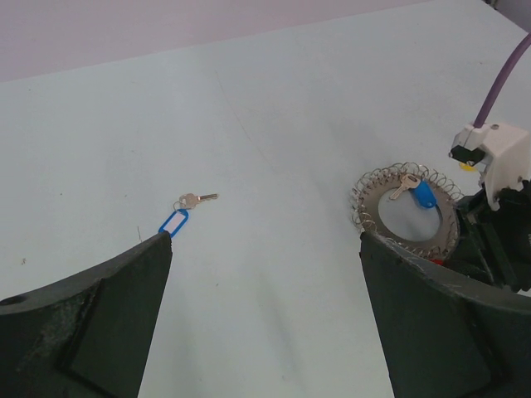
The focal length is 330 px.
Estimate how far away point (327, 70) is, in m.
0.608
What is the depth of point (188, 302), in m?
0.373
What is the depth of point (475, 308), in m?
0.068
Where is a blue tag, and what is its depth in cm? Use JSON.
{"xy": [177, 219], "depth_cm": 42.9}
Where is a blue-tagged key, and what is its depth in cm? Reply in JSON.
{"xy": [426, 199], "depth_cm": 44.7}
